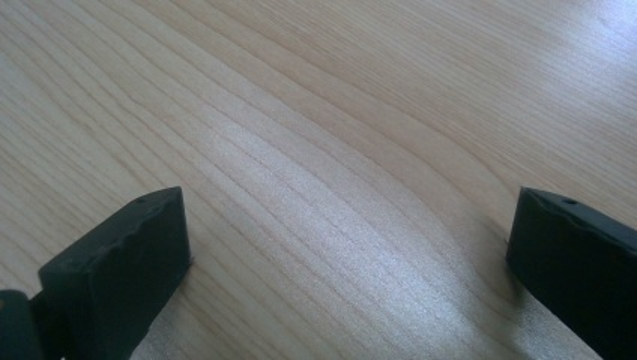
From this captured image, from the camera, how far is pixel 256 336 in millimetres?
88

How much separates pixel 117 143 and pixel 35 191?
0.029 m

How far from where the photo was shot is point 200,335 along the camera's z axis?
8.8 centimetres

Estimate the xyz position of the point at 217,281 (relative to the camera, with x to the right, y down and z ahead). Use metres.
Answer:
(-0.029, 0.029, 0.094)

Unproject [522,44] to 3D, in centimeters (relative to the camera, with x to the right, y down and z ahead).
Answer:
(8.6, -5.7, 13.6)

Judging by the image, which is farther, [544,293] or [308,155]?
[308,155]

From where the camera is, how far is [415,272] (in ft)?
0.311

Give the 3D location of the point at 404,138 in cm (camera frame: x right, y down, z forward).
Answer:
(3.1, -1.4, 11.5)

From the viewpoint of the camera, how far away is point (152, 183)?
0.353ft

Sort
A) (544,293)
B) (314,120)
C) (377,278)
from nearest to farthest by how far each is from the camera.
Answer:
(544,293)
(377,278)
(314,120)

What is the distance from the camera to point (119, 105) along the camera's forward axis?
122 millimetres

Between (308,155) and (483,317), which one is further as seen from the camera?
(308,155)

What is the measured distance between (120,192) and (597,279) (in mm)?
126

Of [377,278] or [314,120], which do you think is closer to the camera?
[377,278]

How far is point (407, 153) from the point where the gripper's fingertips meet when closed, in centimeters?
2.7

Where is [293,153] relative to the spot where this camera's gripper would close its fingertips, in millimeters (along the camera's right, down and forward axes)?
(-17, -15, 0)

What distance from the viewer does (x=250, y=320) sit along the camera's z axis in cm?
9.0

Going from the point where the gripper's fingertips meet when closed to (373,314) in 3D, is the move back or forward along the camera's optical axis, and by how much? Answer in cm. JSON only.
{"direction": "back", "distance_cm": 2.2}

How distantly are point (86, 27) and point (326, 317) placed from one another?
155mm

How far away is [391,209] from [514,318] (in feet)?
0.147

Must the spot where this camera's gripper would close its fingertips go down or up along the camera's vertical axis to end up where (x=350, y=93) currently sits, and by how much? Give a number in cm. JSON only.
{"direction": "up", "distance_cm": 3.9}

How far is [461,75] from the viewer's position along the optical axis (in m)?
0.128

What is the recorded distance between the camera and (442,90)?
0.125 metres

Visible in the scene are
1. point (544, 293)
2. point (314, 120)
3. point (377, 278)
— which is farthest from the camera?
point (314, 120)

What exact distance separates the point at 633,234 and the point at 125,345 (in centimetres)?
9.7

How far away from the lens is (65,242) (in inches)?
3.89

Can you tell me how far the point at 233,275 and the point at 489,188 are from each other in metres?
0.085
